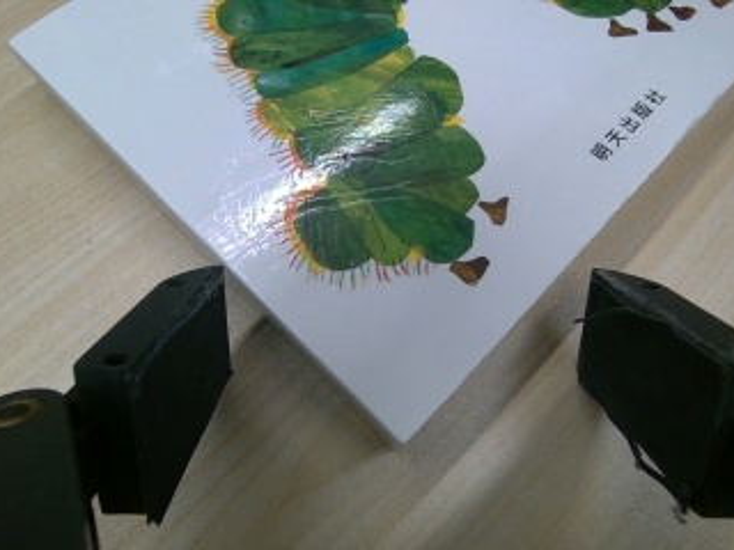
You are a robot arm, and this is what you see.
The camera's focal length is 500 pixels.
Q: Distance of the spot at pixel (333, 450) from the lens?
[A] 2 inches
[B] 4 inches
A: [B]
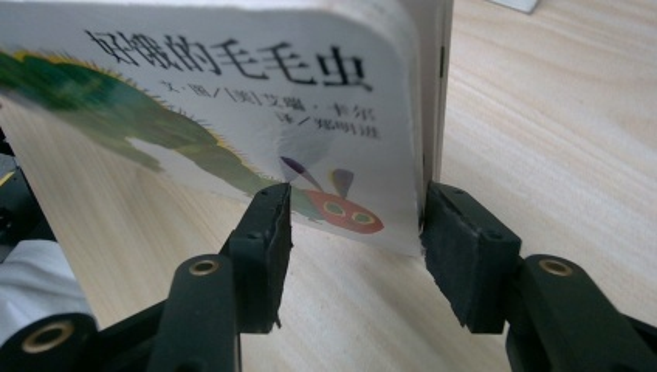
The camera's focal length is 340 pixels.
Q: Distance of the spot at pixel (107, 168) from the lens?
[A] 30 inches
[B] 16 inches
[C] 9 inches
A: [C]
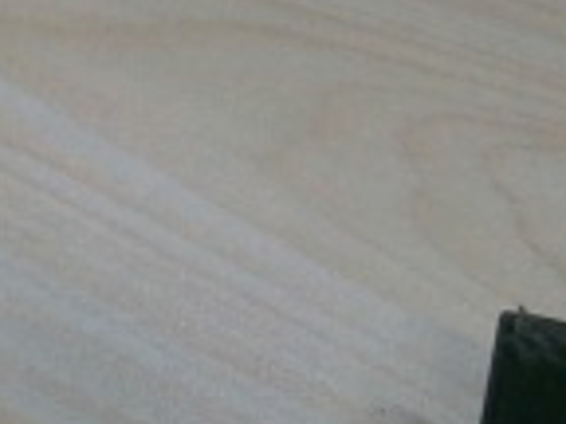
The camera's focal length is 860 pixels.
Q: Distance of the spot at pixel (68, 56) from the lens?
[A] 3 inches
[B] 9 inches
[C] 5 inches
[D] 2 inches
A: [C]
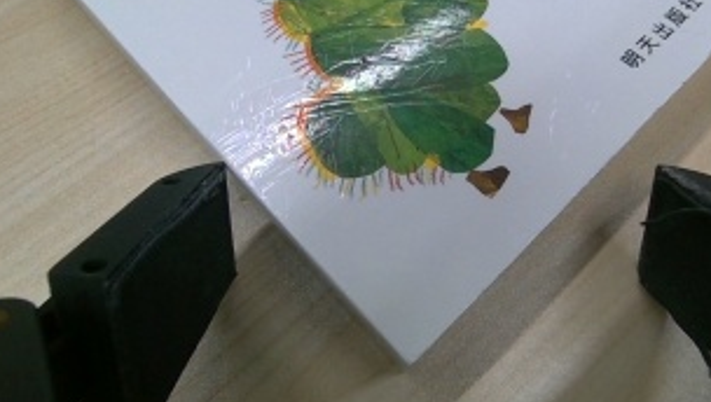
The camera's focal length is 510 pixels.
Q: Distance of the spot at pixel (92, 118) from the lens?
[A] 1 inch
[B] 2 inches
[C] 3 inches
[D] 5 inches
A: [D]
